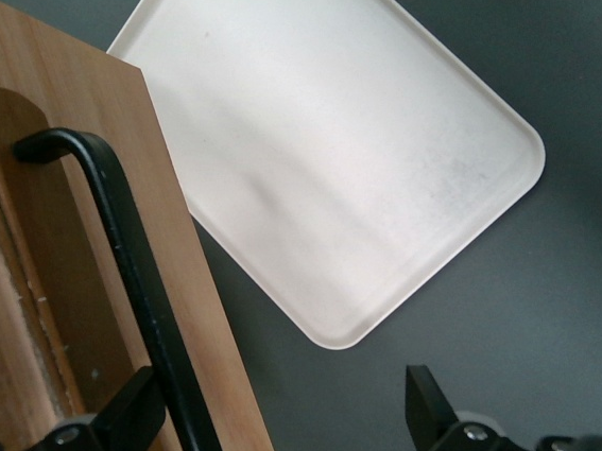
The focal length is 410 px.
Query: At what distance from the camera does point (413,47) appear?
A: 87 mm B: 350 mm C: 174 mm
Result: B
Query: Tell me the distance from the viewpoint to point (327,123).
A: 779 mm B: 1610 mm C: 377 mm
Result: C
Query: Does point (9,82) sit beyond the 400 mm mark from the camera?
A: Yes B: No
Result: B
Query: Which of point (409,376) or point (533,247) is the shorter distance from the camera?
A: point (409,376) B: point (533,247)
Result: A
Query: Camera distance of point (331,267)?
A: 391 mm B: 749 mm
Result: A
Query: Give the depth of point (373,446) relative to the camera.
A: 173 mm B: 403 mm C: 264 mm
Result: B
